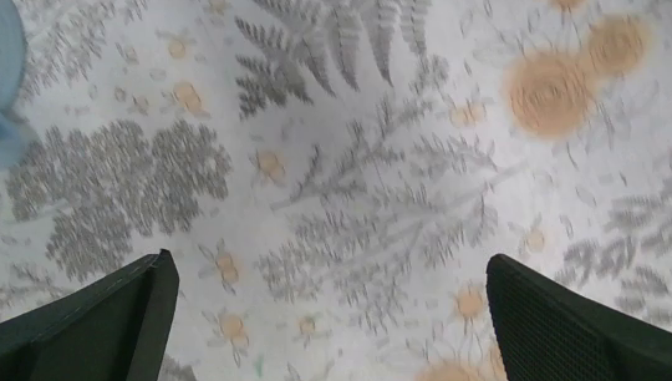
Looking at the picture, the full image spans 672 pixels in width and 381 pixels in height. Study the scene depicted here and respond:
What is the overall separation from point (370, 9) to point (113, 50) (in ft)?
0.47

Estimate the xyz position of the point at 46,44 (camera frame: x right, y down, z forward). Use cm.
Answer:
(-16.3, -8.2, 29.9)

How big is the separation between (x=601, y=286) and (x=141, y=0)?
11.59 inches

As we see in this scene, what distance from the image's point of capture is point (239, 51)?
291 mm

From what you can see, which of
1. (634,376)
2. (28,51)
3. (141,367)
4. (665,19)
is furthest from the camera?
(28,51)

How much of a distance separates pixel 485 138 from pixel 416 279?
84 millimetres

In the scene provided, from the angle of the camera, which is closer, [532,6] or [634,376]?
[634,376]

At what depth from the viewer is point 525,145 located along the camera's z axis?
0.28 meters

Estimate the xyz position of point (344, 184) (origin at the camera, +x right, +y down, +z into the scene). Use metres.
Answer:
(0.004, -0.003, 0.291)

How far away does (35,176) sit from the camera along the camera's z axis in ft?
1.00

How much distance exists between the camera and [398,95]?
28.6 centimetres

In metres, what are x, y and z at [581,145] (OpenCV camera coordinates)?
(0.130, -0.024, 0.281)

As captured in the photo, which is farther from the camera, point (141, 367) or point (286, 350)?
point (286, 350)

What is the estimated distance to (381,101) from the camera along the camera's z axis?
0.29 m

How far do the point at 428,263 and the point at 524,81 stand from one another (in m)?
0.11

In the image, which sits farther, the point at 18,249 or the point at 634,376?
the point at 18,249

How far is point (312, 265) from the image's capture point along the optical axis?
295 millimetres

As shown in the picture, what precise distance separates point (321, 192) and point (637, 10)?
190 mm

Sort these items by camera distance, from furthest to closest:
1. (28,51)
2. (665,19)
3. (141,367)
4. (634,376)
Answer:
(28,51), (665,19), (141,367), (634,376)

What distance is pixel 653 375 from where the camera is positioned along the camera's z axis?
7.0 cm

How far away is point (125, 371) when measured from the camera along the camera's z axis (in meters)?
0.11

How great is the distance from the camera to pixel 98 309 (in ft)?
0.33

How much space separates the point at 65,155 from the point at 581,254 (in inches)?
11.43
